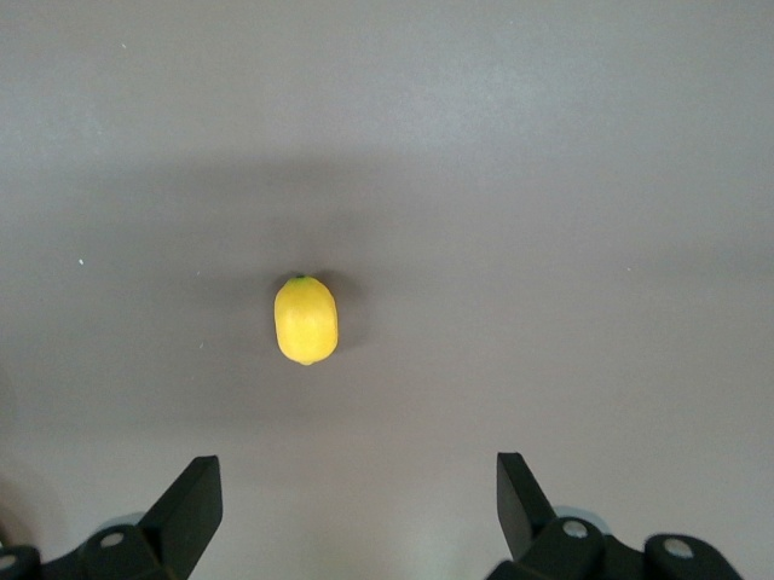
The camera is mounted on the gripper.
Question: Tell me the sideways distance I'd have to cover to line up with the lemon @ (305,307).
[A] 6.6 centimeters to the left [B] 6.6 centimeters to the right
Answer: A

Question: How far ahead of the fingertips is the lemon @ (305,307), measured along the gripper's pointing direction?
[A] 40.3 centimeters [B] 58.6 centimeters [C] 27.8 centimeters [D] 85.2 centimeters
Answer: C

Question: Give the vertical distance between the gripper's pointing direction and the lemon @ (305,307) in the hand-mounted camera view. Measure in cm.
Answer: 1.3 centimeters up

